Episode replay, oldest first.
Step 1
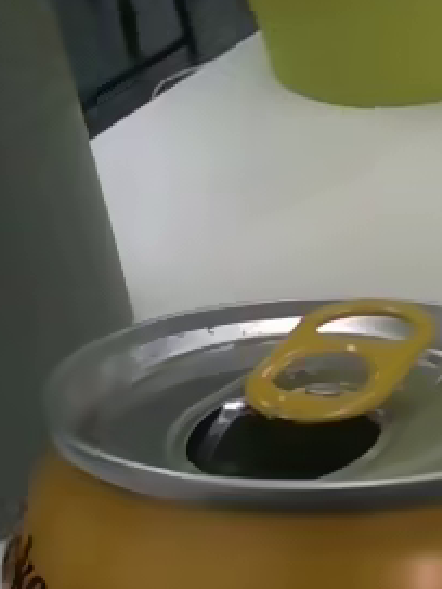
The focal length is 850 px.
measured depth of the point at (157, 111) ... 47.6 cm.
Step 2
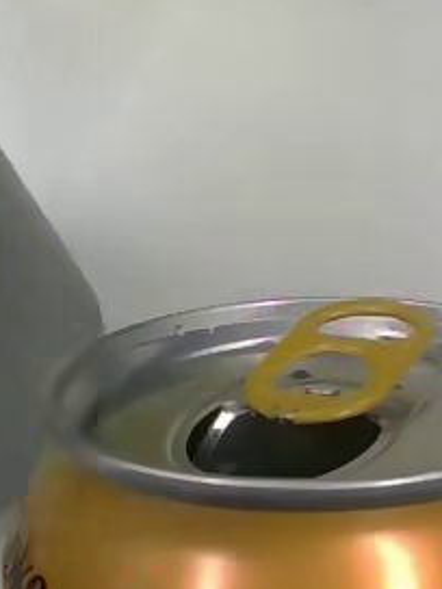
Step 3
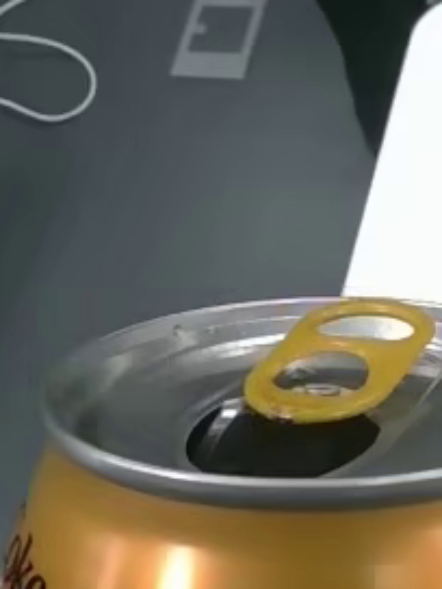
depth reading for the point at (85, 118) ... 177.6 cm.
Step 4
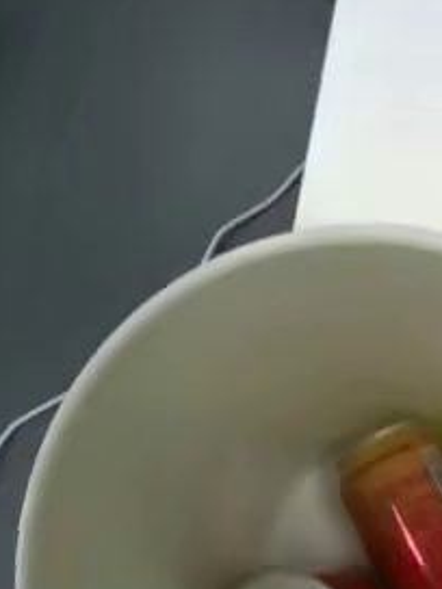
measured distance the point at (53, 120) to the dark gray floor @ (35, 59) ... 13.2 cm.
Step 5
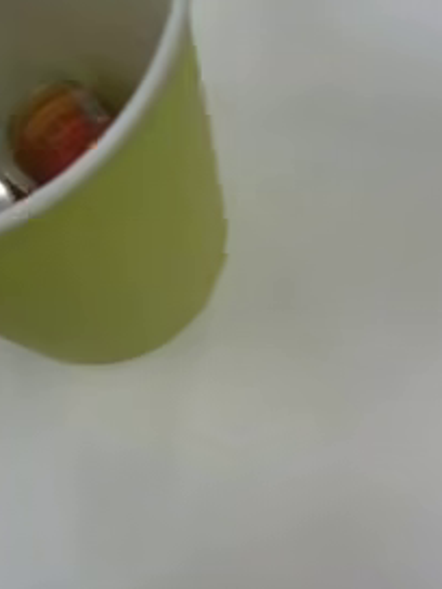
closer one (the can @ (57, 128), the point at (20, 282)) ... The point at (20, 282).
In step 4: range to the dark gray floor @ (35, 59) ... 164.5 cm.
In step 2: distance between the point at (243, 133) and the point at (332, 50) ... 6.2 cm.
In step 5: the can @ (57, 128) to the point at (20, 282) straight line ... 17.6 cm.
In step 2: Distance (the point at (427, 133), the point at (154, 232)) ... 14.6 cm.
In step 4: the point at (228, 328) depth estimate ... 30.4 cm.
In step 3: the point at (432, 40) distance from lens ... 65.6 cm.
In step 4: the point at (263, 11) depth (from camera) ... 153.9 cm.
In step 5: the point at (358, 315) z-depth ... 51.2 cm.
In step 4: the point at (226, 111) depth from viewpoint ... 149.3 cm.
